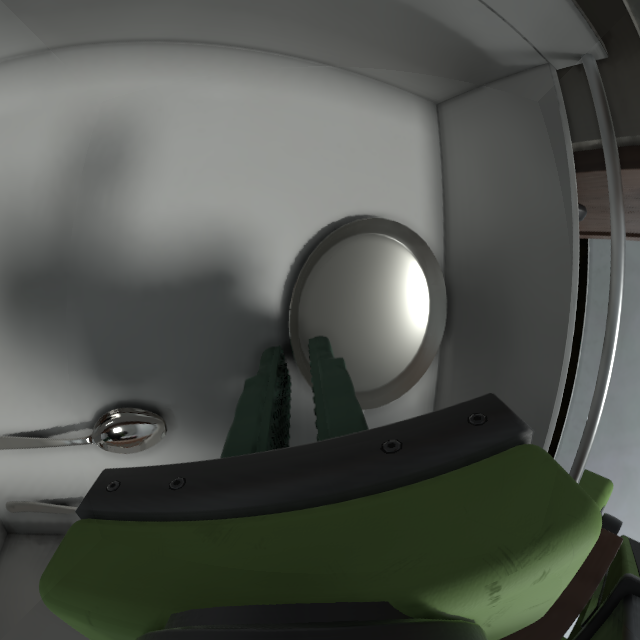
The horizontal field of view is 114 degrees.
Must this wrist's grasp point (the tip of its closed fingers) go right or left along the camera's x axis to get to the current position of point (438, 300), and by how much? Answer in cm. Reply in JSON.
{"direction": "right", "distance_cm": 10.5}

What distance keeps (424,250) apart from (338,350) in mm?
97

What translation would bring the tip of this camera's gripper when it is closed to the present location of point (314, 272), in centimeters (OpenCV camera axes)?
(0.8, -5.3, 1.4)

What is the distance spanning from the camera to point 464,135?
20.8 centimetres

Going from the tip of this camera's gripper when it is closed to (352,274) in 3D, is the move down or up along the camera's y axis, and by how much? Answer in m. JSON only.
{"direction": "up", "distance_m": 0.053}

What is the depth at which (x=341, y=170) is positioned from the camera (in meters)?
0.196

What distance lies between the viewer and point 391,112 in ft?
0.677

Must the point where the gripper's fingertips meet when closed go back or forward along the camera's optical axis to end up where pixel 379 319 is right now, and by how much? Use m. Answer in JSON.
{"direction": "forward", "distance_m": 0.042}

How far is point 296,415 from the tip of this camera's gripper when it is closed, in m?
0.048

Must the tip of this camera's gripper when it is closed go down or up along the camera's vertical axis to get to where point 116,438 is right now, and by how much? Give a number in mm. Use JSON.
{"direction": "down", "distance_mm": 45}

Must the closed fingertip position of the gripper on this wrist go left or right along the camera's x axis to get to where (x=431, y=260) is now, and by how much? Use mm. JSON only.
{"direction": "right", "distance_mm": 95}

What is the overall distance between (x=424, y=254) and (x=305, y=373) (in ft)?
0.404

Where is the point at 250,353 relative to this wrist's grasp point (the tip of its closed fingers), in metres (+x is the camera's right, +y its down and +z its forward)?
(-0.030, -0.003, 0.005)

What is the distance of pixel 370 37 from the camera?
14.3 centimetres

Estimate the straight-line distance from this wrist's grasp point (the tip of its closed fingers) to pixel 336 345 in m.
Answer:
0.038

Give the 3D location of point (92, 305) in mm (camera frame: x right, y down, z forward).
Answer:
(-122, -8, 143)

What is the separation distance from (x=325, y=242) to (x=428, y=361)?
12.6 centimetres

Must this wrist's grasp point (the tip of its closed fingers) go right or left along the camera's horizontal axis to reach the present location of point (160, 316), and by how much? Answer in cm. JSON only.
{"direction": "left", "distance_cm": 7.5}

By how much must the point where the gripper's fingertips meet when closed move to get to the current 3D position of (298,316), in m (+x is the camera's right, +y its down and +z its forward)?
(-0.001, -0.026, 0.013)

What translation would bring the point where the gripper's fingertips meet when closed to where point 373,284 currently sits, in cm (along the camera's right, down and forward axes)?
(4.9, -4.8, 3.5)
